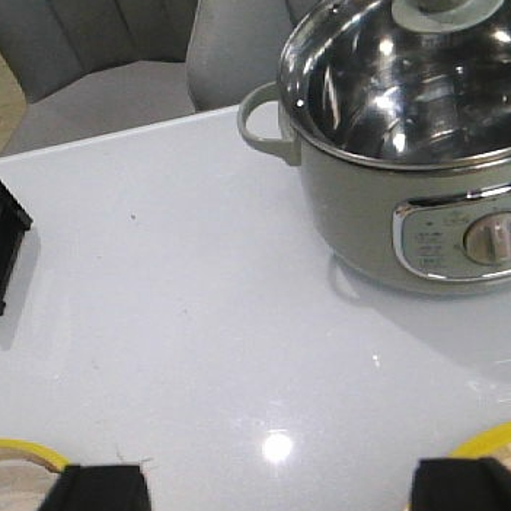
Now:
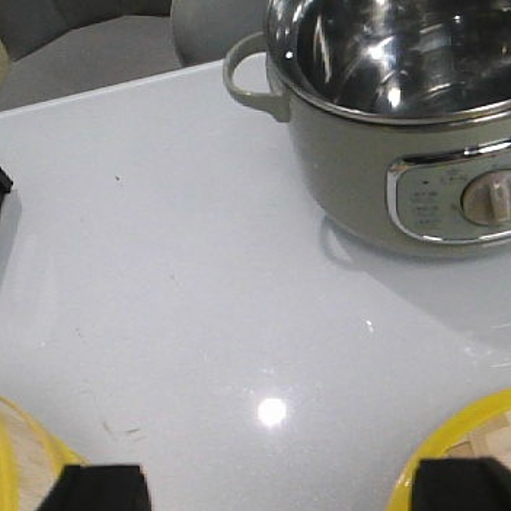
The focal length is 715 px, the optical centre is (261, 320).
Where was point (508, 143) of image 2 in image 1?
[509, 187]
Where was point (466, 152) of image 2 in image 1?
[468, 195]
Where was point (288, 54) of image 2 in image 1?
[300, 102]
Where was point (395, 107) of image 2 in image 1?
[400, 151]
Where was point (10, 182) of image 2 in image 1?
[30, 220]
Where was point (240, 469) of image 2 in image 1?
[251, 498]
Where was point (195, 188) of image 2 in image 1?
[208, 227]
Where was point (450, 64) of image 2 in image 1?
[453, 112]
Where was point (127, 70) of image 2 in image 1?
[141, 113]
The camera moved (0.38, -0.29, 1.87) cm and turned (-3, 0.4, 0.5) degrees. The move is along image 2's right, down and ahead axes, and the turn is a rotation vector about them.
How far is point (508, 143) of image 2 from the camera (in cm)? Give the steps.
Match in image 1: (509, 187)
Lens distortion: small
Without the rotation = (509, 187) rotated by (3, -0.4, -0.5) degrees = (505, 146)
Shift in x = 505 - 508 = -3 px, too small to triangulate
Depth by eye ≈ 39.7 cm
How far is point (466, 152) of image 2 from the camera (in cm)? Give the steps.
Match in image 1: (468, 195)
Lens distortion: small
Without the rotation = (468, 195) rotated by (3, -0.4, -0.5) degrees = (464, 155)
Shift in y = 155 - 152 = 3 px, too small to triangulate
Depth by eye ≈ 40.1 cm
